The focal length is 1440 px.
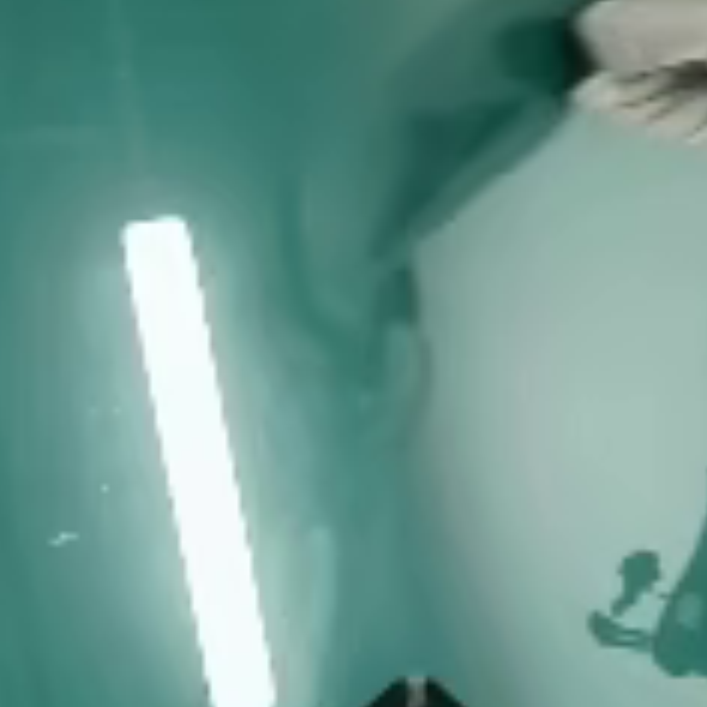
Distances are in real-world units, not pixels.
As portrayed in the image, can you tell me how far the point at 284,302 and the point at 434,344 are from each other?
0.084 m

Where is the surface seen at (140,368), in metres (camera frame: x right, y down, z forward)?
(-0.068, 0.005, 0.469)

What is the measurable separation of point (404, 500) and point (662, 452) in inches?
7.71

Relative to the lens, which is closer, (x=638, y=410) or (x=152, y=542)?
(x=152, y=542)

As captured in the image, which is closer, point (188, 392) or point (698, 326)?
point (188, 392)

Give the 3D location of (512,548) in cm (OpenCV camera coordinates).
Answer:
(6.8, 8.3, 61.1)

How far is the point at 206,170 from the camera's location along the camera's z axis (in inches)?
19.52

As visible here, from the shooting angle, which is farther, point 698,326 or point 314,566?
point 698,326

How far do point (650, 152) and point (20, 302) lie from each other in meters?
0.377

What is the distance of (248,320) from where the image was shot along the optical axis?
505mm

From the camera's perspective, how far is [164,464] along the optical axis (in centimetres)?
47.4

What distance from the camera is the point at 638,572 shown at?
2.247 ft

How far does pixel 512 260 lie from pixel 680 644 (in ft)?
0.748

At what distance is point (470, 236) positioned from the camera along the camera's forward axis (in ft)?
1.971

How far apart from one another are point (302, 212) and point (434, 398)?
3.87 inches

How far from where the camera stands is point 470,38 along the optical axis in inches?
23.94

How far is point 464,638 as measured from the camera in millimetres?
584

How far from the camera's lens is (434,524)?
57.3 centimetres

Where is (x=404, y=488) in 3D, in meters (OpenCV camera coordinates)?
(0.020, 0.053, 0.562)

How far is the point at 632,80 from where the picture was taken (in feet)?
2.177

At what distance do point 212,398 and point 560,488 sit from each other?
0.690ft
